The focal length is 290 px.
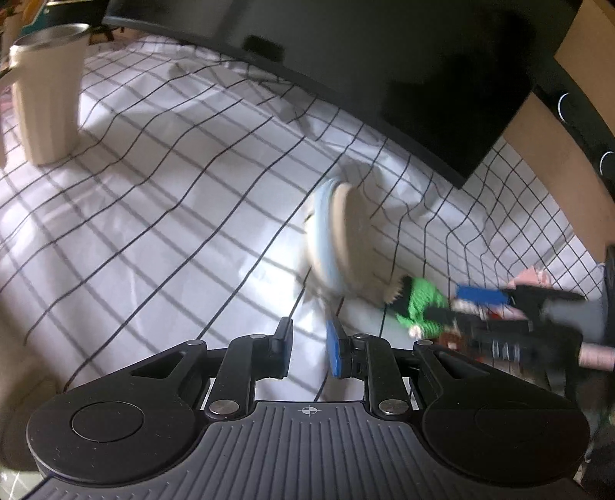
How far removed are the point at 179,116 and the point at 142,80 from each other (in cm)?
10.3

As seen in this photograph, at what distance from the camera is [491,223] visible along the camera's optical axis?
44.0 centimetres

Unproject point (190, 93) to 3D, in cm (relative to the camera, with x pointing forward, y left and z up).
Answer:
(29.0, 14.4, 19.4)

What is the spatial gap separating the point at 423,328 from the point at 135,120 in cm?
36.5

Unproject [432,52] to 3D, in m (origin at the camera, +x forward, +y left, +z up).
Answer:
(0.270, -0.156, 0.251)

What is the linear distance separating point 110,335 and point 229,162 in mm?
189

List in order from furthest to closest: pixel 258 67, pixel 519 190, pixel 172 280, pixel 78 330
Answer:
1. pixel 519 190
2. pixel 258 67
3. pixel 172 280
4. pixel 78 330

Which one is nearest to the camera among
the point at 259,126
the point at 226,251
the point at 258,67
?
the point at 226,251

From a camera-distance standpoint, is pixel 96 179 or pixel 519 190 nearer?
pixel 96 179

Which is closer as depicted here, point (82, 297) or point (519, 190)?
point (82, 297)

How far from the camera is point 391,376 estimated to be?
7.1 cm

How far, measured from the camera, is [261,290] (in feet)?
0.74

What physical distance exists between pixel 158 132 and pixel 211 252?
150mm

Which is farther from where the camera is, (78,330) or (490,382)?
(78,330)

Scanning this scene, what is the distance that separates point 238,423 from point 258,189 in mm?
230

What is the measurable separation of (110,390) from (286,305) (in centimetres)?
16.8

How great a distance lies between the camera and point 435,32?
0.25 m

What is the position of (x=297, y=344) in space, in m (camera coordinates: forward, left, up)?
(0.203, 0.008, -0.067)

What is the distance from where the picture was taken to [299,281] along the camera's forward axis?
0.749 ft

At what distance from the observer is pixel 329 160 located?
0.31 metres

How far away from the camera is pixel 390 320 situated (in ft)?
0.90

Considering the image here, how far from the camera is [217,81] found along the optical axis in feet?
1.07

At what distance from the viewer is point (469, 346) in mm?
185
